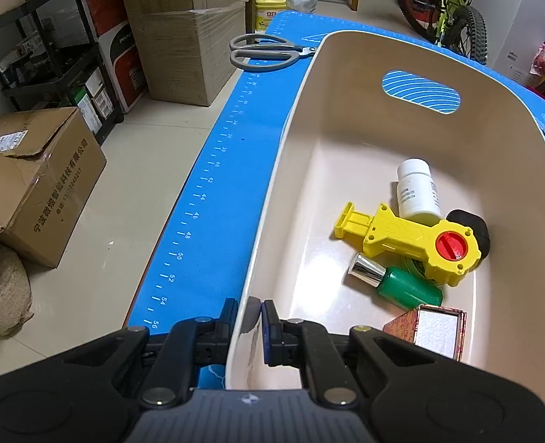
Along the viewing direction, how far away is the beige plastic bin at (507, 136) (inches)? A rough figure will do. Just the number. -> 9
Of the red-framed box at (434, 329) and the surface at (385, 59), which has the smaller depth? -> red-framed box at (434, 329)
Is the surface at (220, 214) less than 7 inches from the camera? -> no
How much distance separates the camera from the surface at (245, 115) (inches)? A rough figure will do. Just the number. -> 13
Estimate the real-world distance between the red-framed box at (434, 329) and the beige plastic bin at (507, 136). Measure in inches. A rough figure will do. Just the number. -> 8
So how far away from us is the surface at (230, 4) in this picture (inches)? A rough figure will do. Just the number. -> 35
